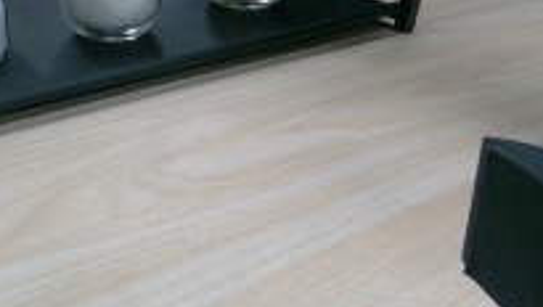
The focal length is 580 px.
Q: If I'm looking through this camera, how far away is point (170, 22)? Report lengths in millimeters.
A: around 362 millimetres
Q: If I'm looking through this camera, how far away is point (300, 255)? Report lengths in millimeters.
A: around 201 millimetres
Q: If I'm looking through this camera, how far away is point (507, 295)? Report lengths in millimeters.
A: around 94 millimetres
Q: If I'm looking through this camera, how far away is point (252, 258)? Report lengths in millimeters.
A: around 196 millimetres
